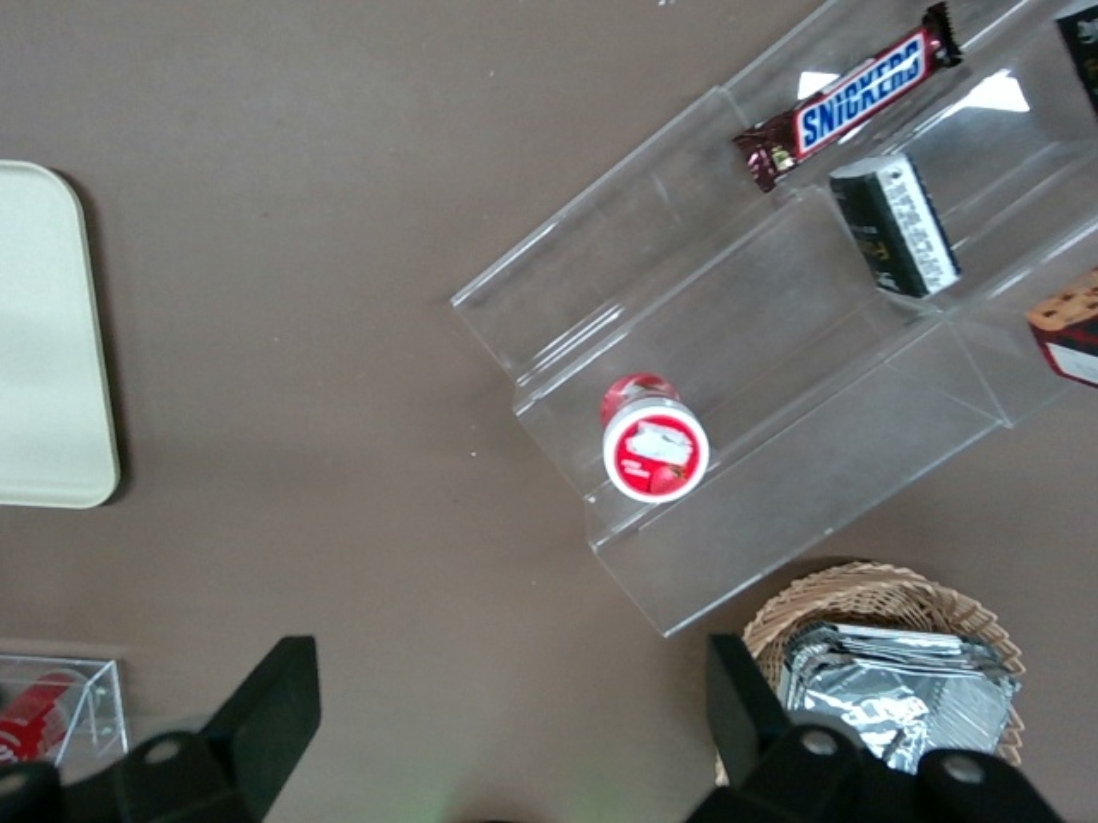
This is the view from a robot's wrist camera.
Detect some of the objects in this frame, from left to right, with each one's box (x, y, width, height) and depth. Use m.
1. white plastic tray: [0, 161, 118, 347]; 0.528 m
2. clear acrylic tiered shelf: [0, 653, 129, 129]; 0.601 m
3. red soda can: [0, 670, 87, 93]; 0.540 m
4. red and white jar: [600, 374, 110, 130]; 0.343 m
5. brown candy bar: [733, 2, 228, 190]; 0.421 m
6. wicker basket: [743, 562, 281, 204]; 0.535 m
7. silver foil package: [779, 622, 240, 151]; 0.514 m
8. small black box: [830, 154, 129, 143]; 0.336 m

